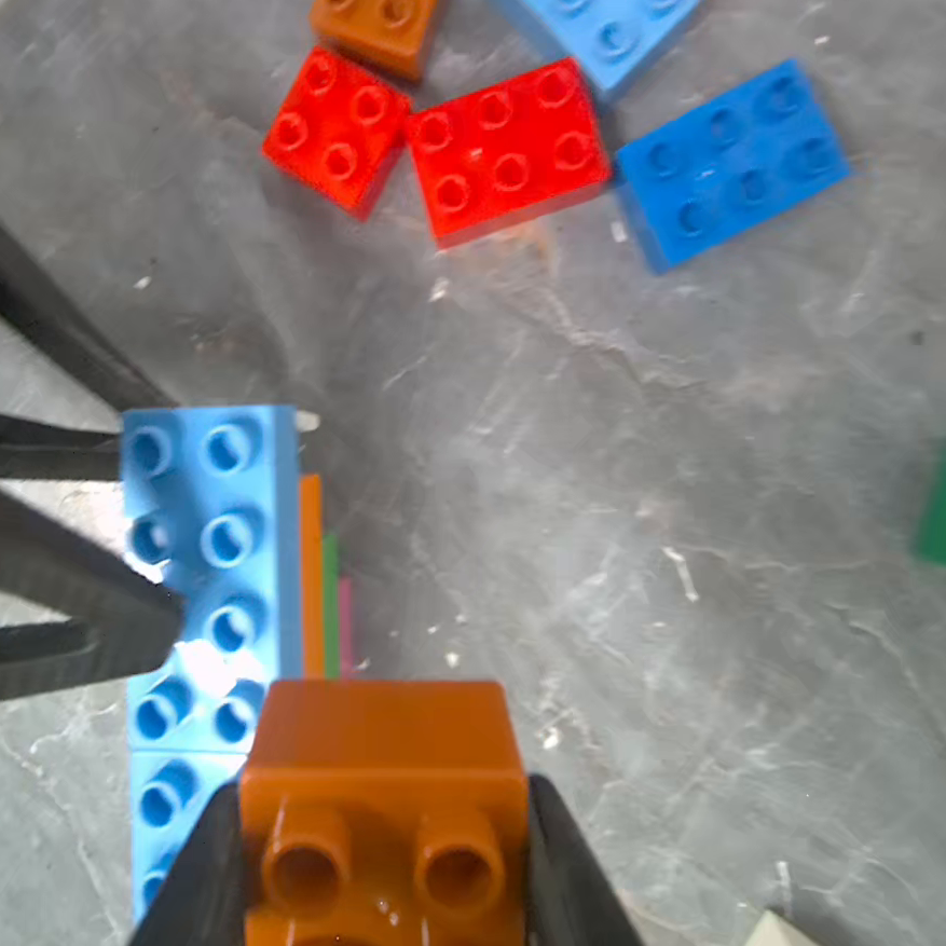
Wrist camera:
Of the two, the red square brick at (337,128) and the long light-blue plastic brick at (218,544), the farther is the red square brick.
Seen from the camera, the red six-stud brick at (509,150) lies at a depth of 194 millimeters.
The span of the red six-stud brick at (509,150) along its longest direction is 48 millimeters.
